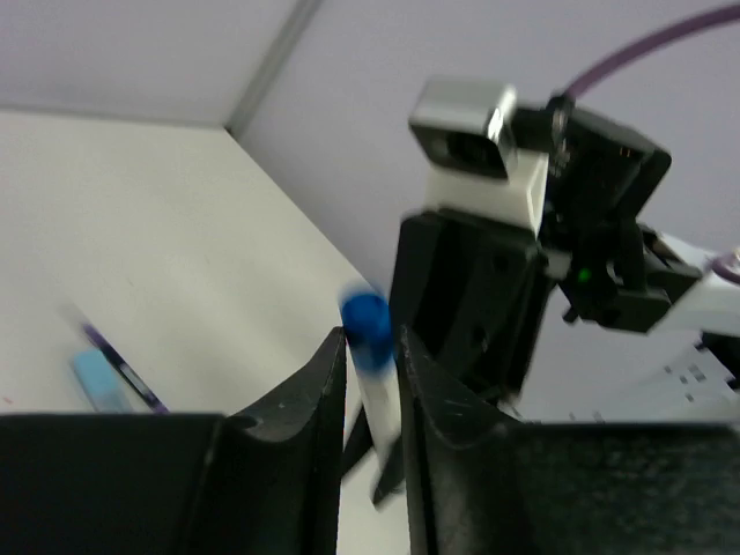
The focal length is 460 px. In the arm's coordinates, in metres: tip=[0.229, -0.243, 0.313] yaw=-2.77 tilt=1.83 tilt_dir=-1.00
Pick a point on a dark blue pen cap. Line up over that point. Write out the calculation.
Dark blue pen cap: pixel (365, 312)
Where the gripper would land: (371, 336)
Gap right in the picture ≈ -0.004 m
Gap up in the picture ≈ 0.006 m
Picture right, in the arm's axes = (cos(yaw), sin(yaw)) = (cos(-2.77), sin(-2.77)) = (-0.932, -0.363)
Picture up, in the arm's axes = (-sin(yaw), cos(yaw)) = (0.363, -0.932)
Move = gap right * picture right + gap up * picture up = -0.004 * (-0.932, -0.363) + 0.006 * (0.363, -0.932) = (0.006, -0.004) m
Target = tip + move = (0.229, -0.243) + (0.006, -0.004) = (0.235, -0.247) m
Length of the move = sqrt(0.006^2 + (-0.004)^2) = 0.007 m
Lined up before moving (within 0.02 m)? 0.007 < 0.02, so yes
